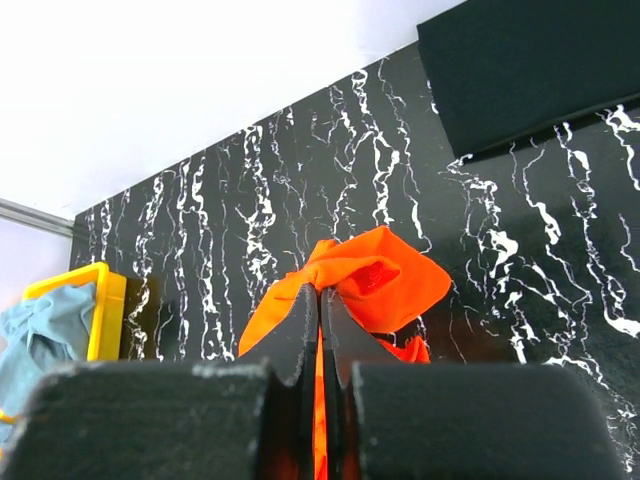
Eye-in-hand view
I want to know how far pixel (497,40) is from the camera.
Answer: Pixel (497,40) sits about 0.510 m away.
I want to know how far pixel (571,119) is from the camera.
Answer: Pixel (571,119) sits about 0.457 m away.
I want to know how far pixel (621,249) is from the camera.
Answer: Pixel (621,249) sits about 0.400 m away.
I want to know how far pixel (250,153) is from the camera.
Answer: Pixel (250,153) sits about 0.695 m away.
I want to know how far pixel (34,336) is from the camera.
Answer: Pixel (34,336) sits about 0.611 m away.
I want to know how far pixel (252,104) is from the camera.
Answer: Pixel (252,104) sits about 0.677 m away.
